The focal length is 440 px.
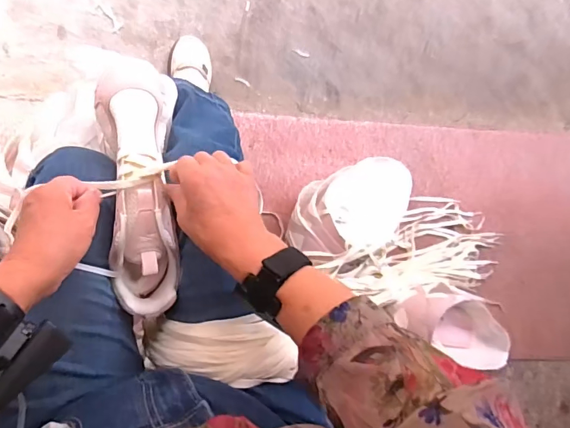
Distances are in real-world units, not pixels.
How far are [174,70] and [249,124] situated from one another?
0.186m

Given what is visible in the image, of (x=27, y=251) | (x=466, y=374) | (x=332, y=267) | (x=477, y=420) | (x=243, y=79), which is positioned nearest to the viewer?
(x=477, y=420)

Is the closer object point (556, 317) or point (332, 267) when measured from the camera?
point (332, 267)

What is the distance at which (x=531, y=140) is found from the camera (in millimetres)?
1136

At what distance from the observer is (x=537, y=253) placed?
1118 millimetres

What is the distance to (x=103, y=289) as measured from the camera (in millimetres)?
409

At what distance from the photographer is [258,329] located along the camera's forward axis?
425 mm

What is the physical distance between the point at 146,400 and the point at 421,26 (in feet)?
3.404

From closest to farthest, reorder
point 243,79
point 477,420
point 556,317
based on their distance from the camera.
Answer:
point 477,420
point 243,79
point 556,317

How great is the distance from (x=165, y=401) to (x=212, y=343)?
0.097 m

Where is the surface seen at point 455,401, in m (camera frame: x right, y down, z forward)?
(0.095, 0.109, 0.273)

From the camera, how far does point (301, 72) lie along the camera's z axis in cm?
97.8

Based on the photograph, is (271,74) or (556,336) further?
(556,336)

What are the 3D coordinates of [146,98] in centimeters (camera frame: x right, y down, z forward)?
(-14.0, -11.5, 42.1)

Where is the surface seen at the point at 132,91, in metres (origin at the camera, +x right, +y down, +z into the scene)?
(-0.153, -0.121, 0.413)

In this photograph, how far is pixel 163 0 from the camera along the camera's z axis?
906 mm

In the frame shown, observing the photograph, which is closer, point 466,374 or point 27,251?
point 27,251

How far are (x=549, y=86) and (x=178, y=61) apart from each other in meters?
0.873

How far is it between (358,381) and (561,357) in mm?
1041

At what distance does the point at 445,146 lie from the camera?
106.7cm

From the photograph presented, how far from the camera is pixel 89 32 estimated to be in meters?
0.850

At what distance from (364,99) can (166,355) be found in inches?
30.56

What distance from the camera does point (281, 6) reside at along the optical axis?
98.7cm
